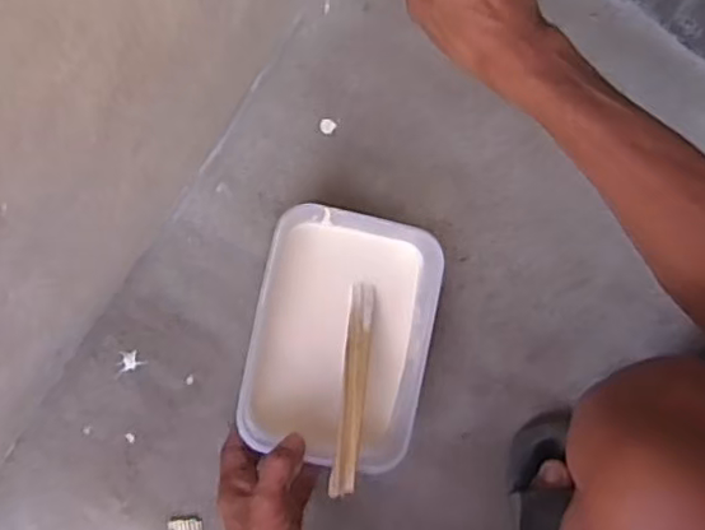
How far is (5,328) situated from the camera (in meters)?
0.431

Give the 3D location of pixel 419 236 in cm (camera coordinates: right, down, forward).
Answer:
(5.3, -2.3, 58.8)

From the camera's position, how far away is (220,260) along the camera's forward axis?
25.89 inches

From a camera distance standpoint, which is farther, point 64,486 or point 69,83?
point 64,486

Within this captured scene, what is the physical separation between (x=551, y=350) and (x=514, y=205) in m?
0.134

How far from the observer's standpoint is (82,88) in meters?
0.325

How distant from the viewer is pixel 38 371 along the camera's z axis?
0.562 m

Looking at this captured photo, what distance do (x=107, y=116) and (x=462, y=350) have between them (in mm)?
401

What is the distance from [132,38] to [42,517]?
0.483m

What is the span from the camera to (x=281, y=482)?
543 millimetres

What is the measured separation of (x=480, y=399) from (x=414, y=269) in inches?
5.20

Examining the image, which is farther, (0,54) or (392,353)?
(392,353)

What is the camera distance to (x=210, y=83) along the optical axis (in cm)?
51.1

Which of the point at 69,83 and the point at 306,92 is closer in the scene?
the point at 69,83

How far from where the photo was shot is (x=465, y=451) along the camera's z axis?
0.661m

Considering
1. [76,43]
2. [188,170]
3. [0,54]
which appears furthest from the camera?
[188,170]

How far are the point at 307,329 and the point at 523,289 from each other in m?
0.198

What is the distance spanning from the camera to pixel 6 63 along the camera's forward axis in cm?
25.7

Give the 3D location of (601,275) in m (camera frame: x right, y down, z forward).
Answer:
(0.219, 0.010, 0.655)

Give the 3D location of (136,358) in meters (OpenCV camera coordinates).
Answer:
(-0.190, 0.083, 0.658)

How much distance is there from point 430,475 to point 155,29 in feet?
1.504

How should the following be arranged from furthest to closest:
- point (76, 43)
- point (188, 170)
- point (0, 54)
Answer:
point (188, 170), point (76, 43), point (0, 54)

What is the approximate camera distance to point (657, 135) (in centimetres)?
41.3
